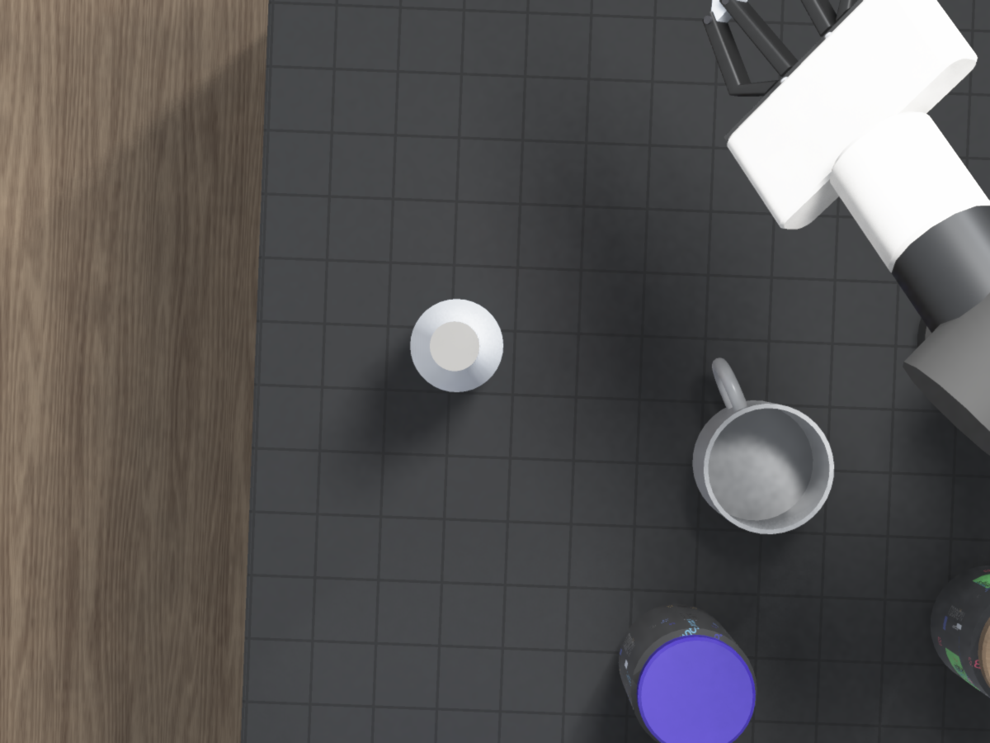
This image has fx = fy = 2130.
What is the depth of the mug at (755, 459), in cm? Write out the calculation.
True span ≈ 9.7 cm
Opposite edges: (705, 425), (822, 505)
Span in pixels = √((822 - 705)² + (505 - 425)²) = 142 px
Distance from the camera = focal length × true span / span in pixels = 2130 × 9.7 / 142 = 145.5 cm
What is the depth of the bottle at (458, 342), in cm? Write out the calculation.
True span ≈ 5.9 cm
Opposite edges: (424, 378), (488, 313)
Span in pixels = √((488 - 424)² + (378 - 313)²) = 91 px
Distance from the camera = focal length × true span / span in pixels = 2130 × 5.9 / 91 = 138.1 cm
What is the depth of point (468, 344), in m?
1.283
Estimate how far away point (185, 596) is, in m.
2.379
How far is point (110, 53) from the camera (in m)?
2.369
